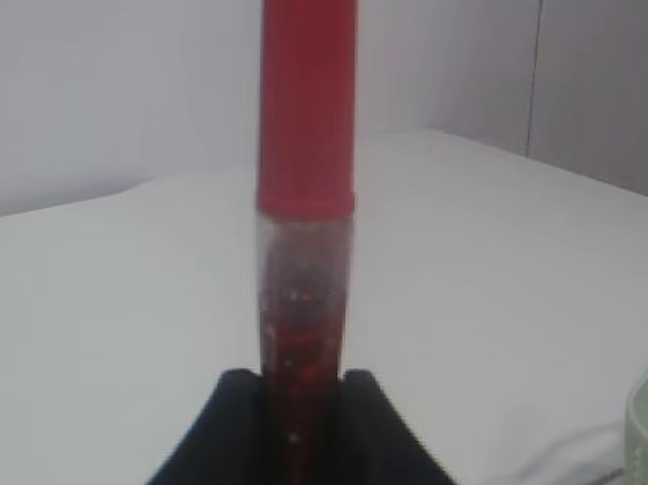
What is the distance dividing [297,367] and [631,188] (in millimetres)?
1217

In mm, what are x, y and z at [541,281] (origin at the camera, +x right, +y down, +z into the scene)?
(168, 30, 613)

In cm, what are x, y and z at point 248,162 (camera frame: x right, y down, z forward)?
(-8.8, -9.3, 89.8)

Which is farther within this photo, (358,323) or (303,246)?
(358,323)

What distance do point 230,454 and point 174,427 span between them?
0.368 metres

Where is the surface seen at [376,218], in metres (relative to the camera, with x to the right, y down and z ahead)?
(0.049, -0.023, 0.737)

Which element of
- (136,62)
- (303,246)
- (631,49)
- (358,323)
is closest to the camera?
(303,246)

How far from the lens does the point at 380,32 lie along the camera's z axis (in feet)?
3.036

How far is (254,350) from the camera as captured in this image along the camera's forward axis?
51.9 cm

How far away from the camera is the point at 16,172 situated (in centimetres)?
77.8

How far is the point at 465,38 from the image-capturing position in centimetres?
98.4

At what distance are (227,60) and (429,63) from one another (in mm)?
272

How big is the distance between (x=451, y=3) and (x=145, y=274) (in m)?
0.548

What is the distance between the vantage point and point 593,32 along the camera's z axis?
1.075m

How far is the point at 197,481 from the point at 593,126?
1144mm

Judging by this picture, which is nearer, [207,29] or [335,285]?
[335,285]

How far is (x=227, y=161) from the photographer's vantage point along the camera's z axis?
2.927 feet

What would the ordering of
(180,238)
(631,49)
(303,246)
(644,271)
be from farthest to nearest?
1. (631,49)
2. (180,238)
3. (644,271)
4. (303,246)

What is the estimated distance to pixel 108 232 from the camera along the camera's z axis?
2.333 ft

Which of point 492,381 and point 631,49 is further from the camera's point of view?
point 631,49

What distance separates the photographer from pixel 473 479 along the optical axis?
406 millimetres

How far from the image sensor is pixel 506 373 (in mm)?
495

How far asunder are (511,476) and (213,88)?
0.569 m
